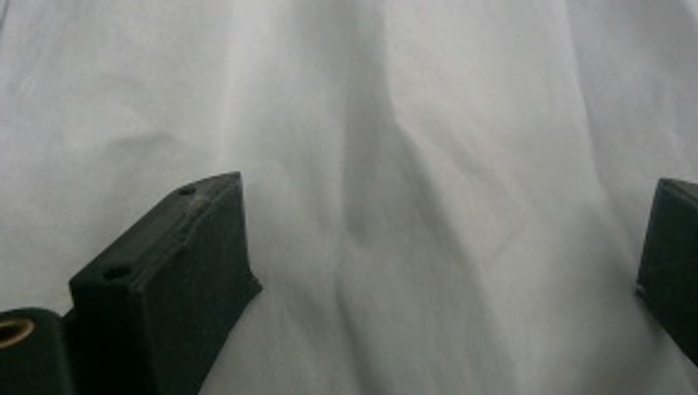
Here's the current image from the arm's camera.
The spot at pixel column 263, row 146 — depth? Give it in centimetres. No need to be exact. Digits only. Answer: 14
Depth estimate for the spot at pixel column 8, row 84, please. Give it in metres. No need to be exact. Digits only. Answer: 0.14
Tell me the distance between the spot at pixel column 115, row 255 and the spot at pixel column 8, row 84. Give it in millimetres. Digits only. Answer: 97
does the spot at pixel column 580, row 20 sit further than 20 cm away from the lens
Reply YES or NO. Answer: NO
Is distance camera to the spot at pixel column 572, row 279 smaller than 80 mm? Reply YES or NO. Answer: NO
